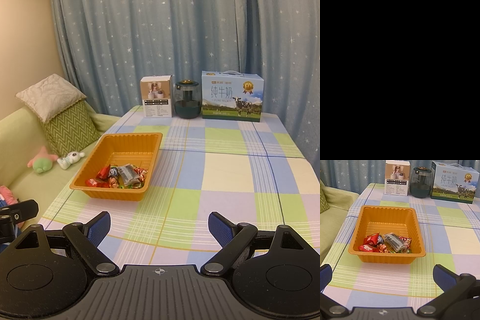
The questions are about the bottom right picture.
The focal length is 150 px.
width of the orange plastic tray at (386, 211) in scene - 217 mm
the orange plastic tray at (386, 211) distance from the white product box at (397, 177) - 293 mm
